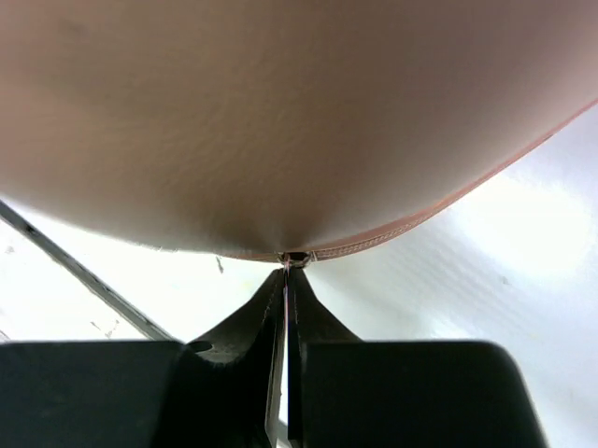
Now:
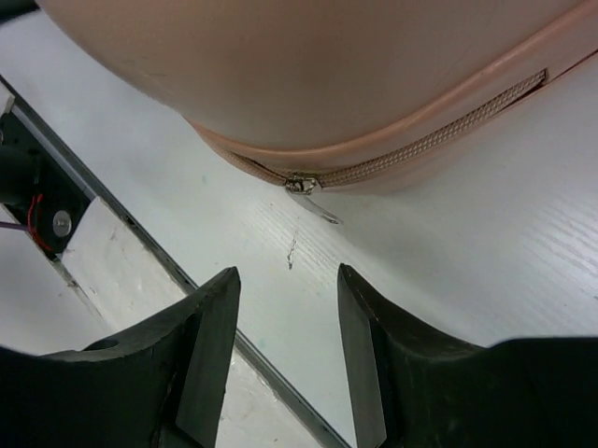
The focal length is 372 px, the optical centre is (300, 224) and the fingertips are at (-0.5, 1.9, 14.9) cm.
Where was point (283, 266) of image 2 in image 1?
[214, 269]
